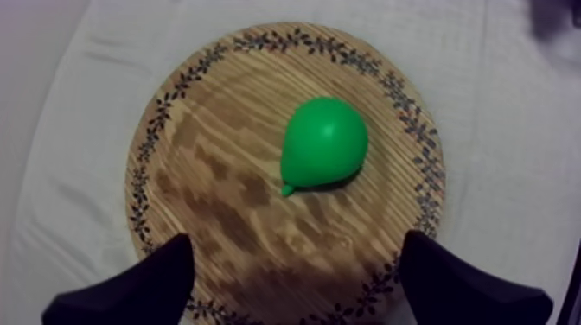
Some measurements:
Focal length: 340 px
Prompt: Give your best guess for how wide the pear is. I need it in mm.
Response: 70 mm

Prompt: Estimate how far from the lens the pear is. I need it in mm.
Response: 256 mm

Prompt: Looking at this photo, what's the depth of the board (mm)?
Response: 331 mm

